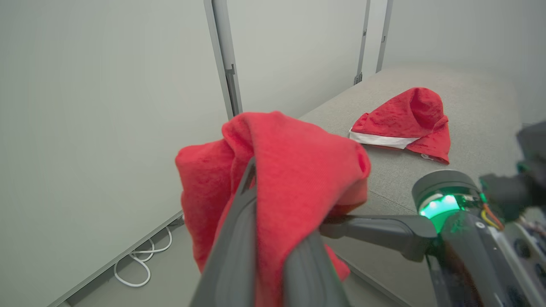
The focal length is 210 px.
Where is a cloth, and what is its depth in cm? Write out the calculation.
Location: (406, 124)
Opposite edges: (399, 149), (414, 87)
Size in the image = sqrt((414 - 399)^2 + (149 - 87)^2) = 64 px
Physical size ≈ 12.4 cm
Distance from the camera = focal length * physical size / size in the image = 210 * 12.4 / 64 = 40.7 cm
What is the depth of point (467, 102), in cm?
58.8
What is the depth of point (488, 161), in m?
0.40
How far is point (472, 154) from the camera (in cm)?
41.1
